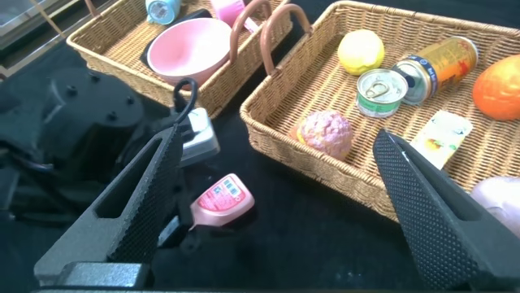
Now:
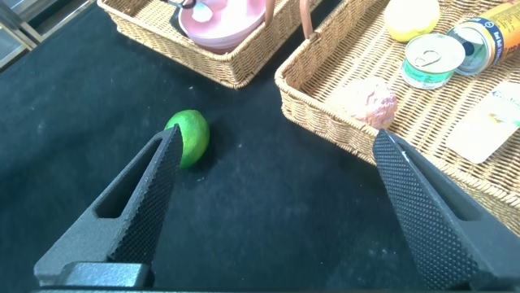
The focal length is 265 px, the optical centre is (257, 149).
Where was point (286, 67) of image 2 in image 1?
[250, 101]
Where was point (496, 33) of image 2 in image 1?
[429, 69]
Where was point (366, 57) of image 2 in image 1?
[324, 89]
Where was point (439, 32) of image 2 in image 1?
[386, 66]
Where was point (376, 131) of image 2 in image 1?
[333, 158]
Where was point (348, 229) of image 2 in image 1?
[316, 254]
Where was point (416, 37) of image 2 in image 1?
[366, 72]
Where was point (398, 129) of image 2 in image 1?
[356, 155]
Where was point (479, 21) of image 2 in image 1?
[415, 59]
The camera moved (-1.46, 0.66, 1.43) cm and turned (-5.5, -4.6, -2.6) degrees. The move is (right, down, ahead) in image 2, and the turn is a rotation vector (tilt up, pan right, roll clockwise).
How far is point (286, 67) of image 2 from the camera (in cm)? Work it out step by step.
Match in image 1: (250, 101)
Lens distortion: small
With the camera's turn undone = (250, 101) rotated by (5.5, 4.6, 2.6) degrees = (274, 74)
Shift in x = 274 - 286 = -12 px
Pixels from centre = 274 - 257 = 17 px
Depth = (focal length * move right - pixels from centre * move ahead) / shift = (265 * (-1.46) - 17 * 1.43) / (-12) = (-386.9 - 24.31) / (-12) = -411.21 / (-12) = 34.3 cm
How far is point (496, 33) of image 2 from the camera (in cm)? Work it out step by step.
Match in image 1: (429, 69)
Lens distortion: small
With the camera's turn undone = (429, 69) rotated by (5.5, 4.6, 2.6) degrees = (472, 44)
Shift in x = 472 - 496 = -24 px
Pixels from centre = 472 - 257 = 215 px
Depth = (focal length * move right - pixels from centre * move ahead) / shift = (265 * (-1.46) - 215 * 1.43) / (-24) = (-386.9 - 307.45) / (-24) = -694.35 / (-24) = 28.9 cm
